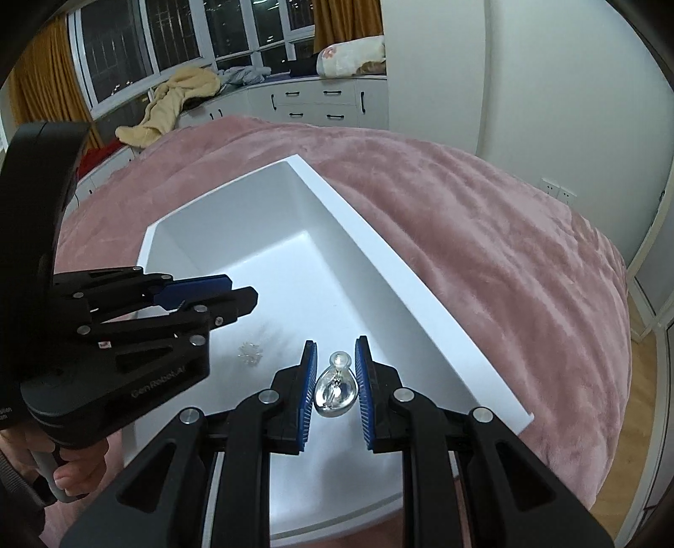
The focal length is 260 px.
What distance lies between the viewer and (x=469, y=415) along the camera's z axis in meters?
0.063

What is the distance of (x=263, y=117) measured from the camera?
67.89 inches

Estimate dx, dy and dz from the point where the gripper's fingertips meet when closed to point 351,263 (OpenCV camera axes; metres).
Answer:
(0.008, -0.048, 0.044)

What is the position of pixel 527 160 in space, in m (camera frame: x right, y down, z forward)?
(0.754, -0.472, 0.737)

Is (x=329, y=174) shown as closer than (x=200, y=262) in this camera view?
No

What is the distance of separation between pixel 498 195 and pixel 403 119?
0.778 m

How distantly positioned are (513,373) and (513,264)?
0.358 feet

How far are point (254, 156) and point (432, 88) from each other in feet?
2.302

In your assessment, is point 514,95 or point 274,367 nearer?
point 274,367

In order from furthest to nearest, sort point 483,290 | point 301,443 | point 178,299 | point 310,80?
point 310,80 > point 483,290 > point 178,299 > point 301,443

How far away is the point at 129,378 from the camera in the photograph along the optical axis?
0.190 ft

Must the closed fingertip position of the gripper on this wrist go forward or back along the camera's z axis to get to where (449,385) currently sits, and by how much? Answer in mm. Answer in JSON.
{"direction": "back", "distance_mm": 33}

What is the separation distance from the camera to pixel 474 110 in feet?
2.175

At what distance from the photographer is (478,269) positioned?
21.2 centimetres

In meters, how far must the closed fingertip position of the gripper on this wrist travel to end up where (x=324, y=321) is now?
0.101

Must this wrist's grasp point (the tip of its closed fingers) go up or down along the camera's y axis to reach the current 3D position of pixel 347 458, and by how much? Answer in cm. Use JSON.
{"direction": "down", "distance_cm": 8.9}

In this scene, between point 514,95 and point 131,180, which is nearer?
point 131,180

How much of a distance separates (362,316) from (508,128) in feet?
3.306

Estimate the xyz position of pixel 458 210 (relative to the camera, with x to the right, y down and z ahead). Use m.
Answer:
(0.143, -0.082, 0.274)

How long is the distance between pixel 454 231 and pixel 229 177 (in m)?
0.413

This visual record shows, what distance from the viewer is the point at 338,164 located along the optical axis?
38.2cm

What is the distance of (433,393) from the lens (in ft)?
0.387

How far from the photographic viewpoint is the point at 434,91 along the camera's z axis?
2.305 ft

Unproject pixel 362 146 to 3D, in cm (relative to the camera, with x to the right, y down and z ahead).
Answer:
(4.6, -24.0, 41.9)

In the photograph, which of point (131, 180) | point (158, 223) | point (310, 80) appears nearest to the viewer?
point (158, 223)

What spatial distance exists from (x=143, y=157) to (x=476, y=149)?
132.6cm

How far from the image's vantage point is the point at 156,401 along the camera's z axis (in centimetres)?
6.5
